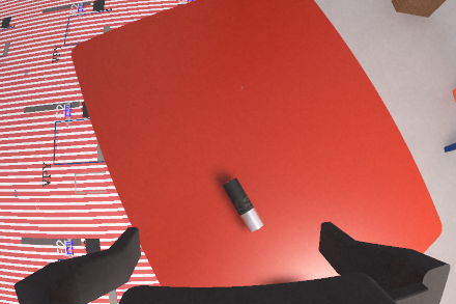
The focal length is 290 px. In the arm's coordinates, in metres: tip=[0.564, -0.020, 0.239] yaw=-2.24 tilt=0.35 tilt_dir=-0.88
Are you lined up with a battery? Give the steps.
Battery: pixel (243, 205)
Going straight down, the gripper lands at: (205, 227)
Error right in the picture ≈ 0.045 m
Error up in the picture ≈ 0.027 m
Picture right, in the arm's axes = (cos(yaw), sin(yaw)) = (cos(-2.24), sin(-2.24)) = (-0.620, -0.784)
Picture up, in the arm's axes = (-sin(yaw), cos(yaw)) = (0.784, -0.620)
Move = error right × picture right + error up × picture up = 0.045 × (-0.620, -0.784) + 0.027 × (0.784, -0.620) = (-0.007, -0.052) m
New position = tip + move = (0.564, -0.020) + (-0.007, -0.052) = (0.557, -0.072) m
Length of the move = √((-0.007)² + (-0.052)²) = 0.052 m
Lined up (within 0.02 m)? 0.052 ≥ 0.02, so no
